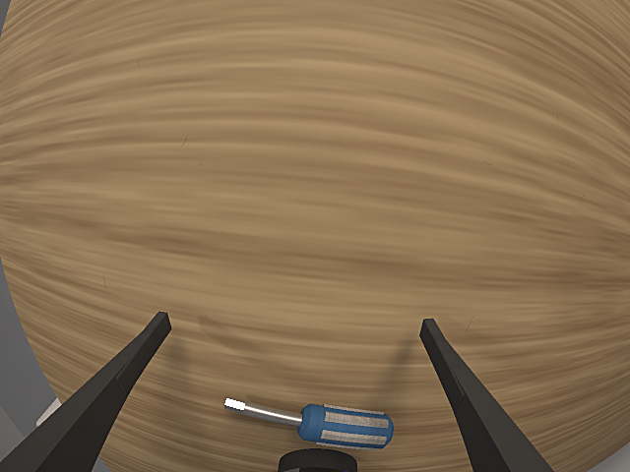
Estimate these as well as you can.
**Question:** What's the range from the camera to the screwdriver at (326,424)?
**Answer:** 116 millimetres

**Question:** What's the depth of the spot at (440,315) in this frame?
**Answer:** 114 millimetres

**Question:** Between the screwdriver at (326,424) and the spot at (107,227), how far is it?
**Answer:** 140 millimetres

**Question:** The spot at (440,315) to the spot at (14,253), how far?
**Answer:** 267 millimetres

